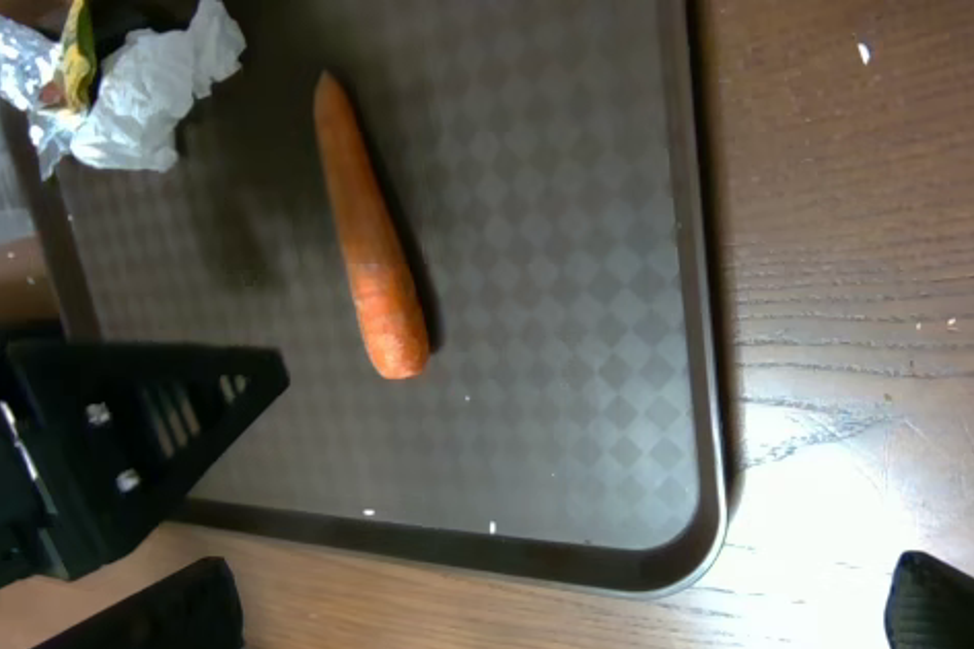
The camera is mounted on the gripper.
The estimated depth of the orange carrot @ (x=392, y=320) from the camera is thirty centimetres.
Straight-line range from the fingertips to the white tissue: thirty-four centimetres.
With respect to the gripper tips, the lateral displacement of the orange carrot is seven centimetres left.
